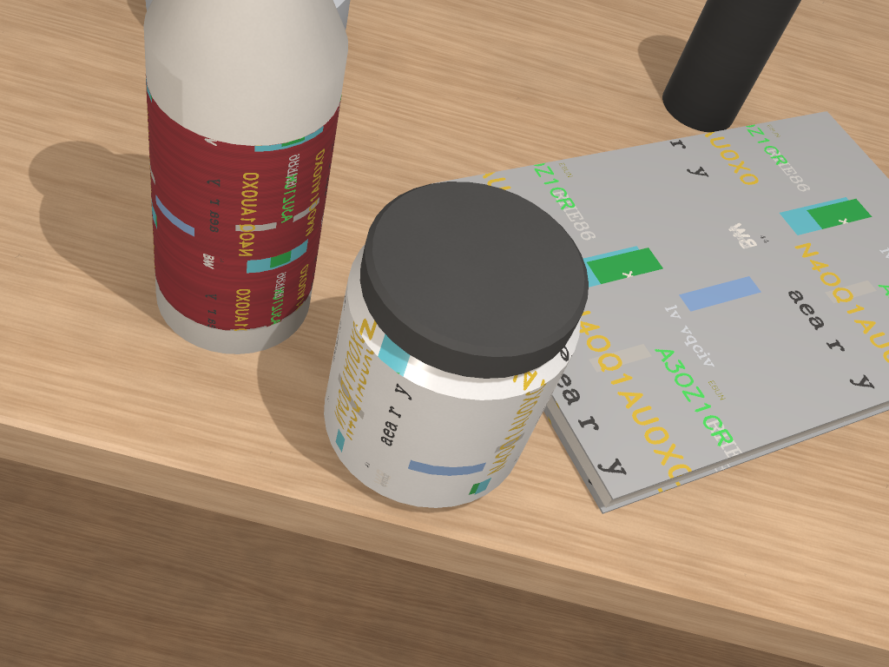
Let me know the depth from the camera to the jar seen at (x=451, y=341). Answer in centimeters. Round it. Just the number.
28
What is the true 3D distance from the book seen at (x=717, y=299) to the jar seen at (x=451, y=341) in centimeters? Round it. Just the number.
19
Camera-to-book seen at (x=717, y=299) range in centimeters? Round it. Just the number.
43
